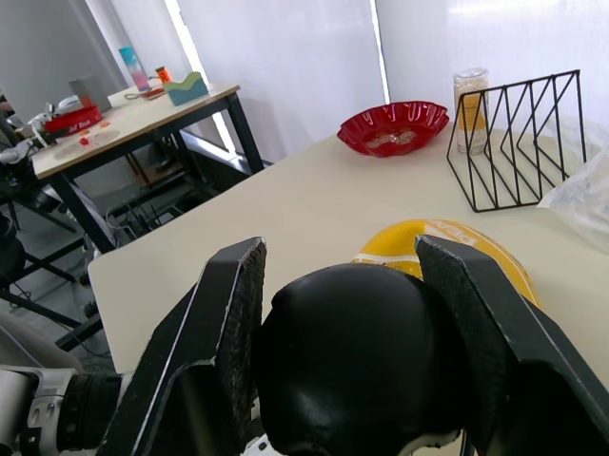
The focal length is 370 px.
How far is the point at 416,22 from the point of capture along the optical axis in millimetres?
852

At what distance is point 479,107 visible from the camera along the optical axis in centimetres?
57.4

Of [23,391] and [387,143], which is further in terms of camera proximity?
[387,143]

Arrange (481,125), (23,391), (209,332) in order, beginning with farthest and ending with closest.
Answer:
(481,125) > (23,391) > (209,332)

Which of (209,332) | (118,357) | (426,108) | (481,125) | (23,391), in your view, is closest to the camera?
(209,332)

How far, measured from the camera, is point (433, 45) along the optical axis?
0.84m

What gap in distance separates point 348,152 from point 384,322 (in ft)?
2.55

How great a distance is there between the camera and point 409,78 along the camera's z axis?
937 mm

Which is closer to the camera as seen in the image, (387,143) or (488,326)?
(488,326)

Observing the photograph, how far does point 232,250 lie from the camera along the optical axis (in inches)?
3.26

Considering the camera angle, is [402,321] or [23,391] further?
[23,391]

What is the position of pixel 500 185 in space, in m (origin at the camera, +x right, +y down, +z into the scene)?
(0.300, -0.060, 0.572)

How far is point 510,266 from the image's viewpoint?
0.28 m

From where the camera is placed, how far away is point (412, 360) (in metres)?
0.07

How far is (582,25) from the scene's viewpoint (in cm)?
59.8

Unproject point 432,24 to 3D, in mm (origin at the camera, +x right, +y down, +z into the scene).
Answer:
(282, -444, 818)

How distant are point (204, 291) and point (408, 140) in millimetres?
757

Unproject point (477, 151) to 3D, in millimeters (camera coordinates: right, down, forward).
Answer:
(307, -130, 662)

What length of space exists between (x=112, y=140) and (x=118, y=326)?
3.078 ft

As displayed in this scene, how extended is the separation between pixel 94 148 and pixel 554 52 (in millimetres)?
1301

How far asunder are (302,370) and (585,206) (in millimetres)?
541

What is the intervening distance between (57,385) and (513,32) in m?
0.86

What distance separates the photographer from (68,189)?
49.27 inches
